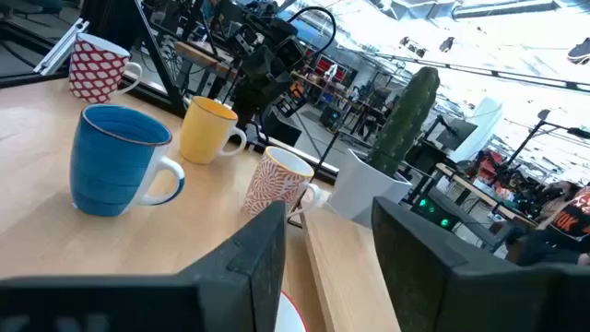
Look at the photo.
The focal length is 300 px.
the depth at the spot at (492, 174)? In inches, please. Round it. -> 126 in
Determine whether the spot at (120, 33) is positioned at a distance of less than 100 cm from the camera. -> yep
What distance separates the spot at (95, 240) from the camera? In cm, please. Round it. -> 28 cm
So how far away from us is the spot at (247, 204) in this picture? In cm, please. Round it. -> 46 cm
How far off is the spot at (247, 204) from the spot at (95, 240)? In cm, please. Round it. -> 21 cm
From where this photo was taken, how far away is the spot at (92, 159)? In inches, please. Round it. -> 11 in
